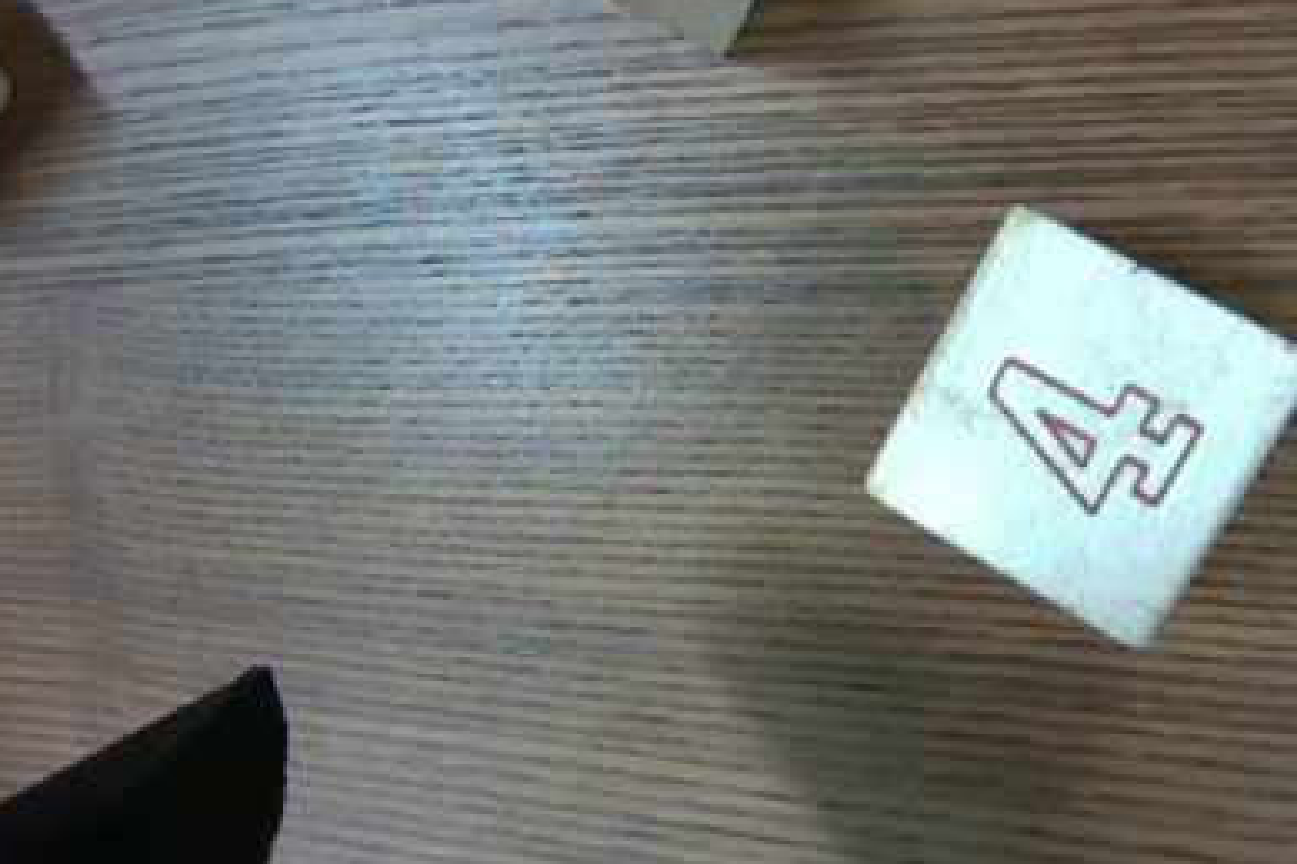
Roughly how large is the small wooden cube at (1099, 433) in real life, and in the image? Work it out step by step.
Actual size ≈ 2.9 cm
Opposite edges: (937, 343), (1234, 508)
Apparent size = √((1234 − 937)² + (508 − 343)²) = 340 px
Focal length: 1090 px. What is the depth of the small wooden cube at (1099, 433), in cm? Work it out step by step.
Distance = focal length × actual size ÷ apparent size = 1090 × 2.9 ÷ 340 = 9.3 cm
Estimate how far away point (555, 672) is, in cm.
14.5
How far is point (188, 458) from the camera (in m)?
0.160
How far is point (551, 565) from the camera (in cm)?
14.5
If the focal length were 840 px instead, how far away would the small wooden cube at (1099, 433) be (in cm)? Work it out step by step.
Distance = focal length × actual size ÷ apparent size = 840 × 2.9 ÷ 340 = 7.2 cm
